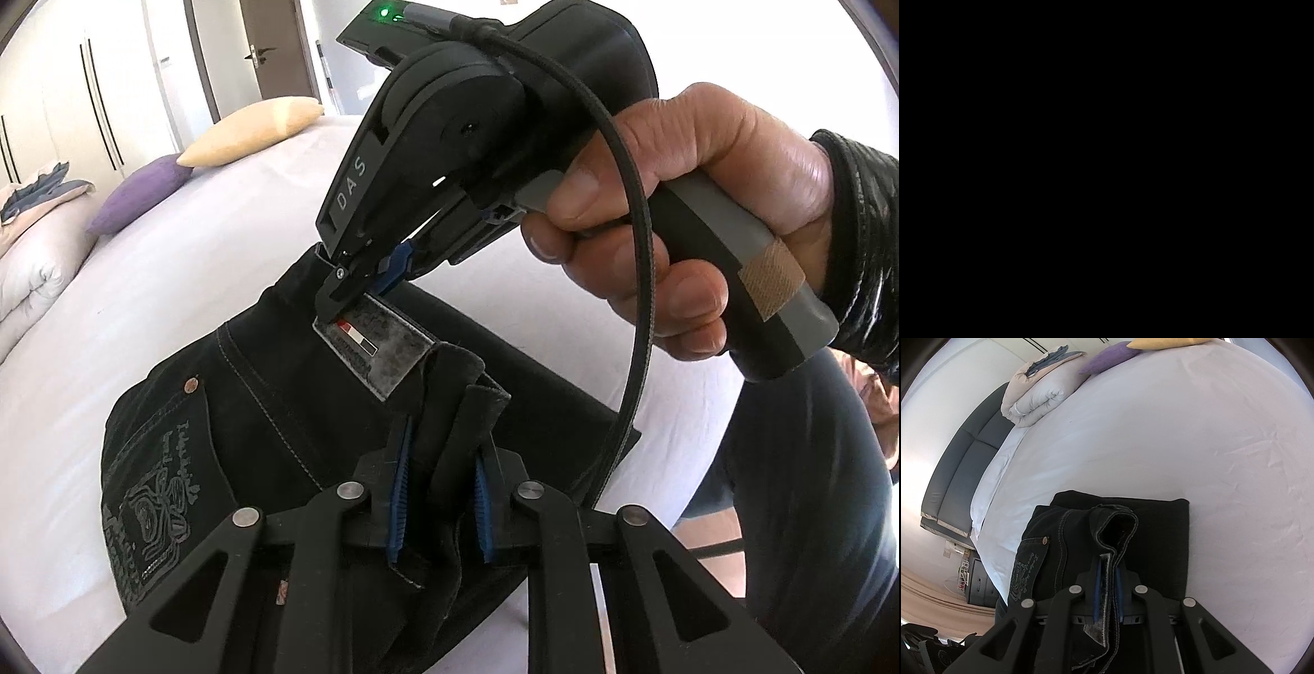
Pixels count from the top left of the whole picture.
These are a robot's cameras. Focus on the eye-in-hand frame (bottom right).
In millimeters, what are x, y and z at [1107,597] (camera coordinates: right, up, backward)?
(0, -51, -89)

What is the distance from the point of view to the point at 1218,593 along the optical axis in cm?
9.2

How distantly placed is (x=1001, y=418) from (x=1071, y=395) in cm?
98.7

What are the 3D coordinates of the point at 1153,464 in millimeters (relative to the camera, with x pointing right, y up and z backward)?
(56, 61, -177)

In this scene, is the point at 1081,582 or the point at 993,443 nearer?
the point at 1081,582

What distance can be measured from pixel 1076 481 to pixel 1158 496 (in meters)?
0.15

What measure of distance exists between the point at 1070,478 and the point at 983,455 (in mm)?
1429

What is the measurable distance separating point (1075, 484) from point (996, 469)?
1.05 metres

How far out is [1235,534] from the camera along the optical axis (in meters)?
0.10

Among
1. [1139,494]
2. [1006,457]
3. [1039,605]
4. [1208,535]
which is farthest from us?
[1006,457]

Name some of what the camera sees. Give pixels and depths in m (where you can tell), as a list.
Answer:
- purple cushion (1109, 356)
- white bed sheet (1159, 440)
- rolled white duvet (1035, 394): 0.656 m
- yellow cushion (1164, 343)

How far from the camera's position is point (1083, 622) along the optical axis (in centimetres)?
6.5

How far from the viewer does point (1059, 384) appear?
62.0 cm

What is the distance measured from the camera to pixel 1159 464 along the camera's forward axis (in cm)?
17.2

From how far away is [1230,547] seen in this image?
0.328 feet

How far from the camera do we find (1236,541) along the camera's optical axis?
9.8 cm

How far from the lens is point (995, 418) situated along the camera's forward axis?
1.03m

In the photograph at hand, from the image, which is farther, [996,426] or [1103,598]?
[996,426]
